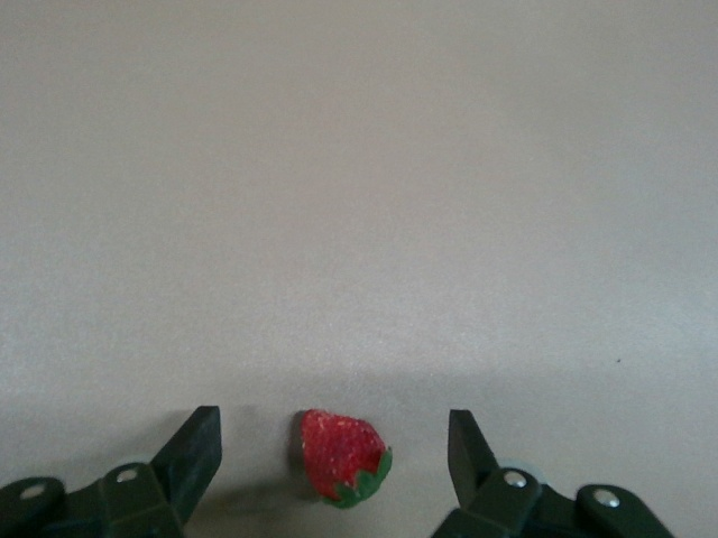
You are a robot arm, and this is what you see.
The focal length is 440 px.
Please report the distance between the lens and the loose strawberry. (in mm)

152 millimetres

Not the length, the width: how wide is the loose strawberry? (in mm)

30 millimetres

